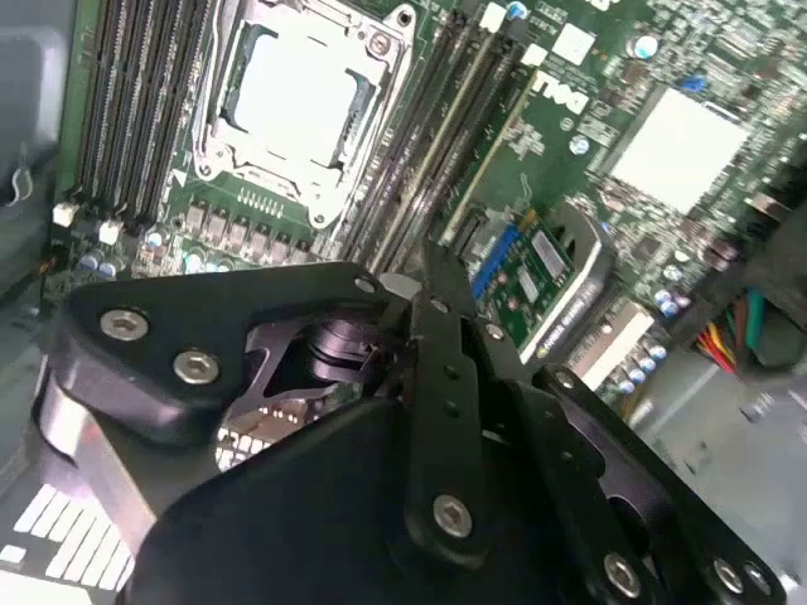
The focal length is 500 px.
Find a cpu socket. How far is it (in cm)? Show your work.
Location: (307, 74)
Edge pixels: (203, 81), (385, 121)
Size in the image = √((385 - 203)² + (121 - 81)²) = 186 px
Physical size ≈ 7.8 cm
Depth = focal length × physical size / size in the image = 500 × 7.8 / 186 = 21.0 cm
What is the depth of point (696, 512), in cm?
9.2
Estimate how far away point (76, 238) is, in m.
0.25
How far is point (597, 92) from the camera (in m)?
0.21
